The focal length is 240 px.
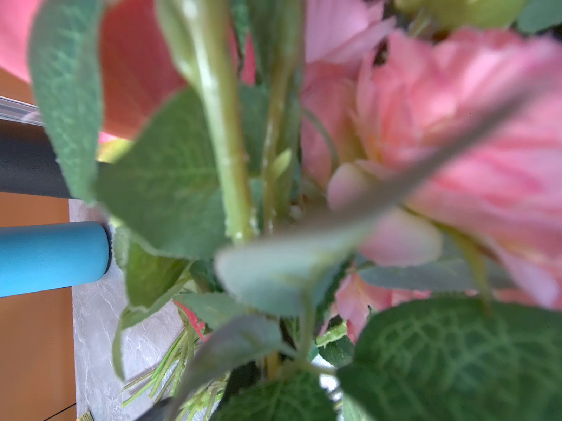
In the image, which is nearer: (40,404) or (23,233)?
(23,233)

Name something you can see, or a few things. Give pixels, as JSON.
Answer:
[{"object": "pink bloom", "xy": [487, 148]}]

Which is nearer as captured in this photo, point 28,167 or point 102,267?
point 28,167

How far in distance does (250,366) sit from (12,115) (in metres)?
0.758

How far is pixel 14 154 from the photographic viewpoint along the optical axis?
258mm

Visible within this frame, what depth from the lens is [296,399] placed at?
62 millimetres

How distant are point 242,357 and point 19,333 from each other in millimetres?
682

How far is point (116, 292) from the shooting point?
14.81 inches

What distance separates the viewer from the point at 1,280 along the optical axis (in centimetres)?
28.0

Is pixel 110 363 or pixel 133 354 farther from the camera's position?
pixel 110 363

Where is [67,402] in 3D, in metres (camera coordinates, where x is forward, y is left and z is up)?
(0.507, 0.476, -0.399)

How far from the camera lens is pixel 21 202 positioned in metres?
0.493

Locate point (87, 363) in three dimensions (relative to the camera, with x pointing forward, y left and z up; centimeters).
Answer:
(42.6, 36.2, -26.8)

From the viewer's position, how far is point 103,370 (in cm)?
39.6

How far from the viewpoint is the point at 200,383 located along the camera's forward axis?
7.1 cm

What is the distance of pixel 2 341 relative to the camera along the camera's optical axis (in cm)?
43.8

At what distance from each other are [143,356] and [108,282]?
0.138 meters

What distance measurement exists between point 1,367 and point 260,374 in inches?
27.04
